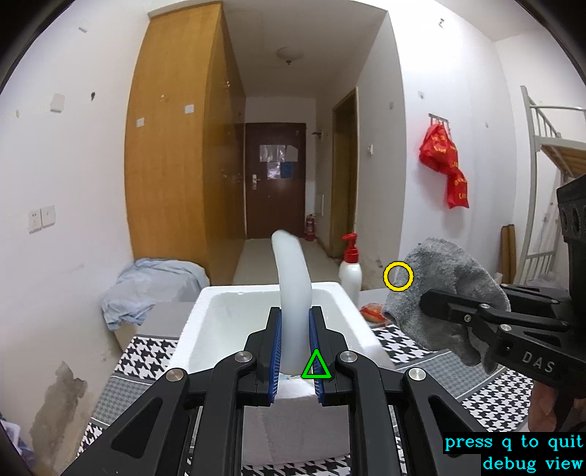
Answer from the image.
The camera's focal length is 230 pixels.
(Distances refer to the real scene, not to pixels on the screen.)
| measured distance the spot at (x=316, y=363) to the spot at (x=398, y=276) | 0.10 metres |
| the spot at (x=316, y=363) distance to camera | 0.08 metres |
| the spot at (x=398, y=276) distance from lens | 0.15 metres |
